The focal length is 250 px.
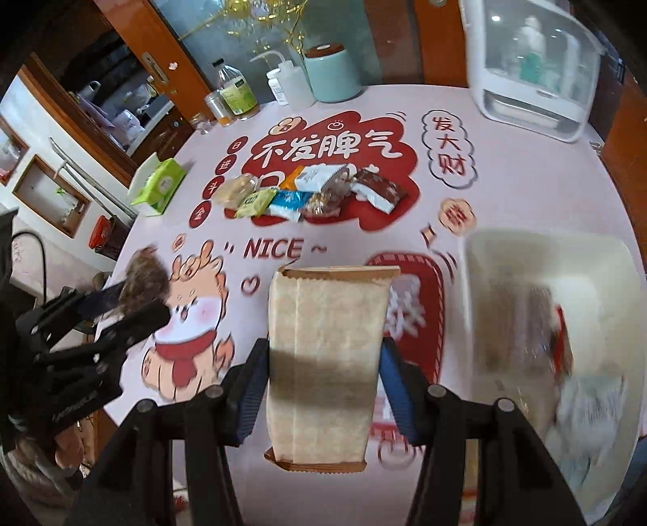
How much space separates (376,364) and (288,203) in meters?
0.280

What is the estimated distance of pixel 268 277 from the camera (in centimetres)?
32.0

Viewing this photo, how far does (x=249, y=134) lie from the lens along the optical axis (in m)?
0.499

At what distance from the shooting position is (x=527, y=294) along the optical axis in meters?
0.177

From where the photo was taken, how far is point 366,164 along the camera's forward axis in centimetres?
35.2

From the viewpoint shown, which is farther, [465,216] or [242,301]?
[242,301]

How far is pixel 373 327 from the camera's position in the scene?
0.110 m

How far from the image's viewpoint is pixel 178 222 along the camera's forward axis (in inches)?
17.36

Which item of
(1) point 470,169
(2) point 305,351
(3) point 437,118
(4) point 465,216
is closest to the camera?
(2) point 305,351

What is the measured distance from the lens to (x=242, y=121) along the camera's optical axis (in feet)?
1.810

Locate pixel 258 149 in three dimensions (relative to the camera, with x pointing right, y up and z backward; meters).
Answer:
(-0.137, 0.270, -0.455)

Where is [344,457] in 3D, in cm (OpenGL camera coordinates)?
(1.2, -10.1, -11.3)

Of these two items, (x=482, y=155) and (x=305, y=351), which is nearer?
(x=305, y=351)

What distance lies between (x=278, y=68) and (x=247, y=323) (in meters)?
0.585

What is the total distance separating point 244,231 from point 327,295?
0.984ft

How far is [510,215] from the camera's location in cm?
25.4

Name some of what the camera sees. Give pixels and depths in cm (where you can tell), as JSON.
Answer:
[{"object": "white bin", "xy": [546, 251]}, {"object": "tan paper-look snack packet", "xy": [326, 364], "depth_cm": 11.0}]

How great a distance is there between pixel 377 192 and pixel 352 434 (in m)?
0.281
